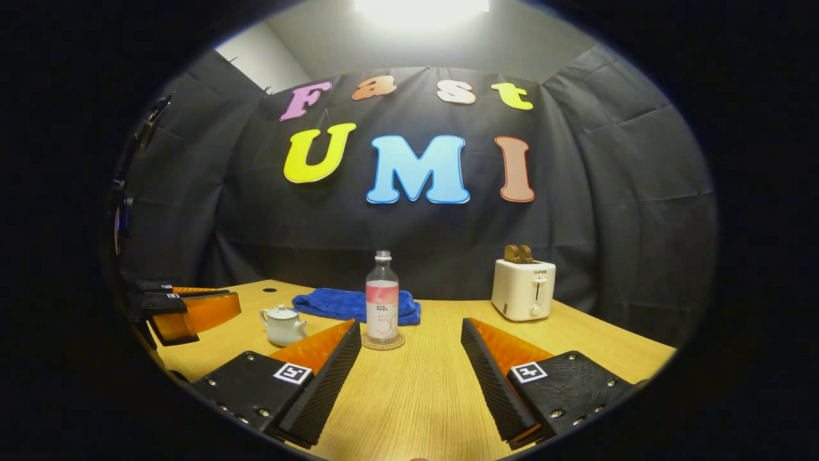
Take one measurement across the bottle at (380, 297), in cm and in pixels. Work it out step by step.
Physical size ≈ 5.5 cm
Edges: (366, 297), (398, 297)
Apparent size = 398 - 366 = 32 px
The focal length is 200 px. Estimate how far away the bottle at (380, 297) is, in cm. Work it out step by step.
Distance = focal length * physical size / apparent size = 200 * 5.5 / 32 = 34.4 cm
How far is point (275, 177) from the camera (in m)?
0.752
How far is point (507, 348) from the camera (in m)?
0.090
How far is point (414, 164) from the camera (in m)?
0.700
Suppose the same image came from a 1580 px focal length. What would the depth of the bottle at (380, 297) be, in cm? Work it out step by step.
Distance = focal length * physical size / apparent size = 1580 * 5.5 / 32 = 271.6 cm
